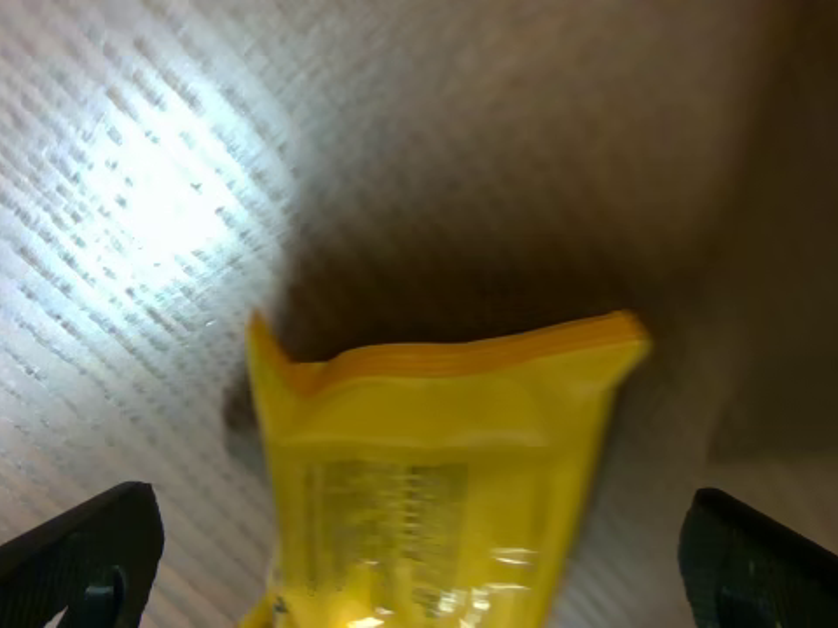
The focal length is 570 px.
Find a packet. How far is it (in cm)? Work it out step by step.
Pixel: (433, 438)
Opposite edges: (269, 470), (592, 470)
Size in pixels = 592 - 269 = 323 px
True size: about 4.7 cm
Distance = focal length * true size / size in pixels = 570 * 4.7 / 323 = 8.3 cm
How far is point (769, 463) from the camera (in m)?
0.11
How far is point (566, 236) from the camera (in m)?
0.09
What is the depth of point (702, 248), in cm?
8.9
